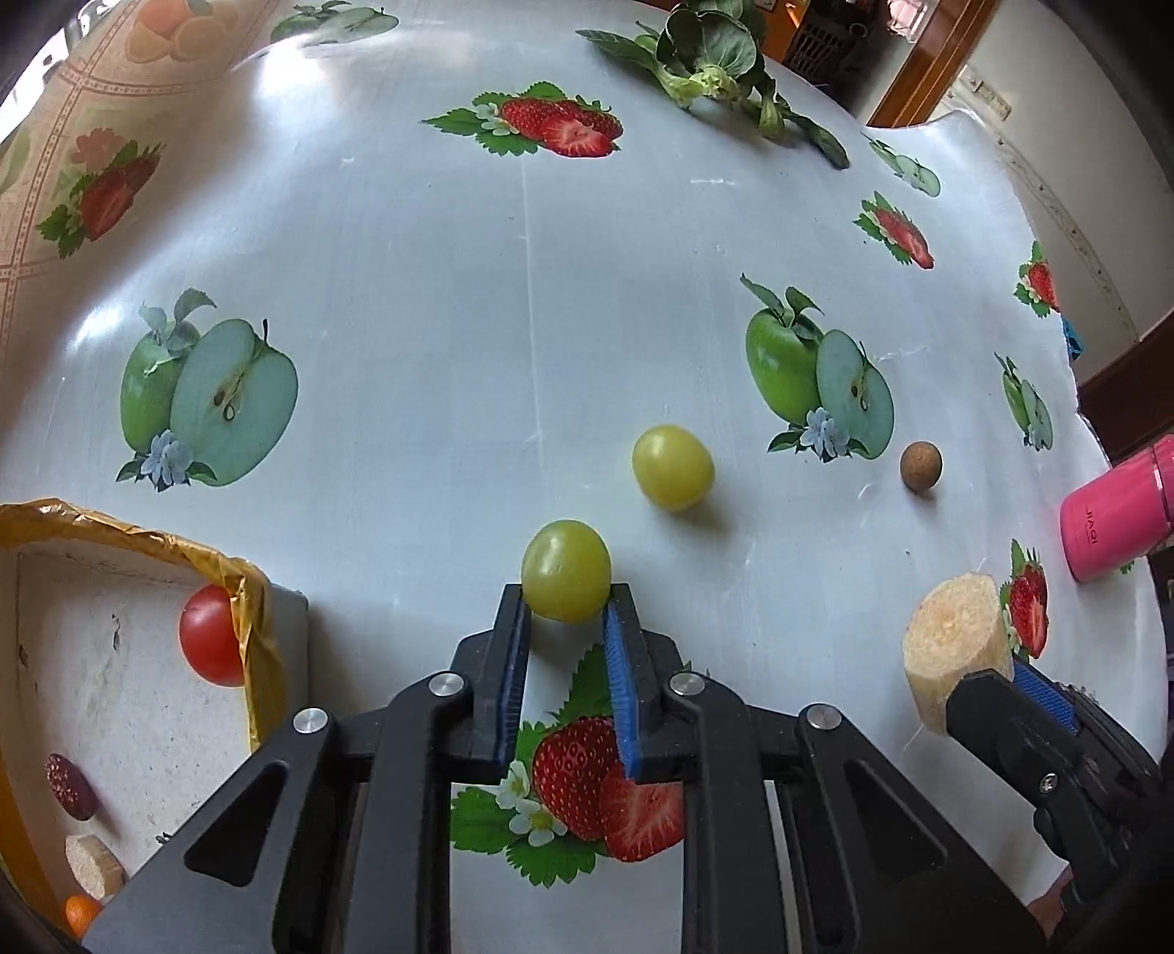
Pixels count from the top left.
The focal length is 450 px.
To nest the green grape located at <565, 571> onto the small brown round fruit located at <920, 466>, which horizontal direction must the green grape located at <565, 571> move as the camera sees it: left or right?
Right
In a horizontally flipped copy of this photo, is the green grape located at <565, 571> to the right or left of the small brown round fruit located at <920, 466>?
Right
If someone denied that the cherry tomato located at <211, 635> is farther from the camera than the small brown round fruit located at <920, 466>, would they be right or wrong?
Right
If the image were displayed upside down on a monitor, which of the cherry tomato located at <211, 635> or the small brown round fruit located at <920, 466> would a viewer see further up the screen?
The cherry tomato
